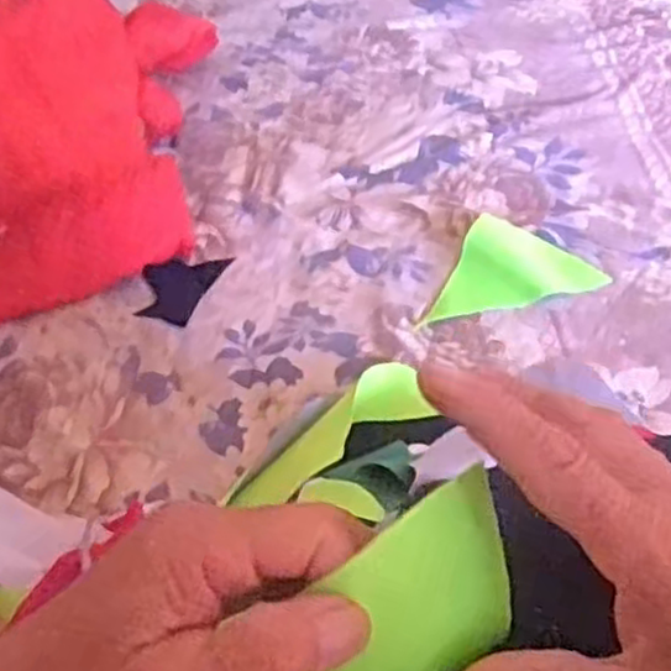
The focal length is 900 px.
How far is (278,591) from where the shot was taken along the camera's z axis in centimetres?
25.4

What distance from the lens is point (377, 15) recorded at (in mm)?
1247

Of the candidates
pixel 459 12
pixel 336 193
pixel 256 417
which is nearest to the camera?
pixel 256 417

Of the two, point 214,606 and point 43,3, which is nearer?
point 214,606

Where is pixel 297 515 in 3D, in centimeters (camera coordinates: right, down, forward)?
(-1.1, 5.0, 25.6)

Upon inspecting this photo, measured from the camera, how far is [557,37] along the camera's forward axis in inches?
46.60

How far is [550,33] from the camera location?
1.195 meters

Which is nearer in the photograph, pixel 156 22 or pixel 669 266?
pixel 669 266

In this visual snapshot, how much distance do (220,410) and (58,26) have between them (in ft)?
1.683

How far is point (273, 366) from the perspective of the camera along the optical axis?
820 millimetres

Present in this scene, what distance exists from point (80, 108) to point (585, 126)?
0.578 meters

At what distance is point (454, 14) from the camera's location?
1242 mm

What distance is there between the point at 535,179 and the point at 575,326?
21.9 centimetres

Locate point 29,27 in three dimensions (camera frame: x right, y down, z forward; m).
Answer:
(-0.342, -0.343, 0.985)

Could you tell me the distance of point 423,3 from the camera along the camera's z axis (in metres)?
1.268

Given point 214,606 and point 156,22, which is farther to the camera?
point 156,22

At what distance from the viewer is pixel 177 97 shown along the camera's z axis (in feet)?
3.558

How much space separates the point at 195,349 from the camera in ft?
2.728

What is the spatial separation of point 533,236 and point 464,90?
0.315m

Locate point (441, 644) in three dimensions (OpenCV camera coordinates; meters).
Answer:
(0.031, 0.090, 0.269)

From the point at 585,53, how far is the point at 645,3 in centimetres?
17.0

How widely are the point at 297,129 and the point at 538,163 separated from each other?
29.0 cm

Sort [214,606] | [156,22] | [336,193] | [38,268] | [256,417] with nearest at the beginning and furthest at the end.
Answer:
[214,606], [256,417], [38,268], [336,193], [156,22]
